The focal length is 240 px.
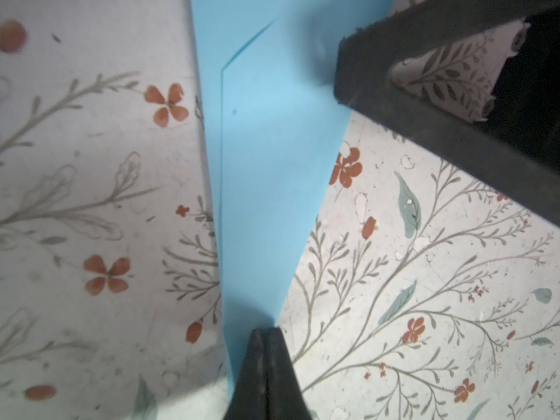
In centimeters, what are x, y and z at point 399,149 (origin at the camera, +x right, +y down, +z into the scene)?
(5.2, -2.5, 10.6)

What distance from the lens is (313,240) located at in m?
0.099

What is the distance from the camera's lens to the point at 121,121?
2.67 inches

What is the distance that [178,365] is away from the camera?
88mm

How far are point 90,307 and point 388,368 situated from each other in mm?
141

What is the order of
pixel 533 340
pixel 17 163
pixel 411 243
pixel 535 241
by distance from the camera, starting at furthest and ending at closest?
1. pixel 533 340
2. pixel 535 241
3. pixel 411 243
4. pixel 17 163

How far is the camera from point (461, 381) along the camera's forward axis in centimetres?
15.6

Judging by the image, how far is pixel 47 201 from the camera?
65 mm

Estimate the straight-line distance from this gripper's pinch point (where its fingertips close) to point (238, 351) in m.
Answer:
0.012

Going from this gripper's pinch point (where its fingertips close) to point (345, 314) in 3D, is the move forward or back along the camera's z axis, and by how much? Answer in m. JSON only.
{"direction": "forward", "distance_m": 0.018}

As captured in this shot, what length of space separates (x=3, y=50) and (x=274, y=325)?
116mm

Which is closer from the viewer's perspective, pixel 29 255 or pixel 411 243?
pixel 29 255

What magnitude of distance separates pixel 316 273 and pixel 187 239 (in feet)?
0.181

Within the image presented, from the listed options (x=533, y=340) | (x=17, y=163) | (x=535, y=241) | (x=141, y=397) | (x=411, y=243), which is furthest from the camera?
(x=533, y=340)

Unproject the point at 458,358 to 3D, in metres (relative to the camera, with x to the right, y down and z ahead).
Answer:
(0.109, 0.085, 0.151)

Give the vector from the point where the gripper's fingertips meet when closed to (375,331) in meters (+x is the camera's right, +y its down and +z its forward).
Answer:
(0.053, 0.007, 0.027)

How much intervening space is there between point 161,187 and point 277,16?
0.213ft

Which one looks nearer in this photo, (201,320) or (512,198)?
(512,198)

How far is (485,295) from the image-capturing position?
0.148 meters

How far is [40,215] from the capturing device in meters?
0.065

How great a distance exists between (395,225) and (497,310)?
0.107 m

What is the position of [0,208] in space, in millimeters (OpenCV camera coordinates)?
(-78, 0, 61)

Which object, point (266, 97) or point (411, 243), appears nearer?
point (266, 97)

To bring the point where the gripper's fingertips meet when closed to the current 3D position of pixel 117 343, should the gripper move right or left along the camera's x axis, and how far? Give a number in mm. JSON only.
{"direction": "left", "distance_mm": 50}

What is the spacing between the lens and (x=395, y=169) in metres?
0.107

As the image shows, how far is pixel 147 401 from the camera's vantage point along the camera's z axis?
8.6cm

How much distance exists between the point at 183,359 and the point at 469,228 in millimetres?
152
